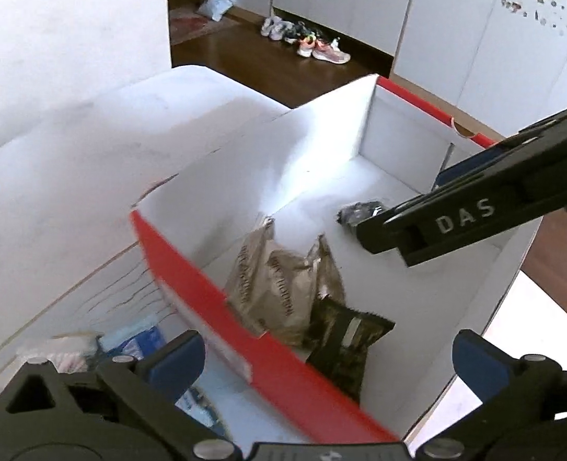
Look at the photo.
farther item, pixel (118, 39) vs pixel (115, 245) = pixel (118, 39)
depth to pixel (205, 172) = 0.284 m
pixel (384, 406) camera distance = 0.266 m
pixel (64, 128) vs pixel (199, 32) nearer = pixel (64, 128)
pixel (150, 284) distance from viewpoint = 0.326 m
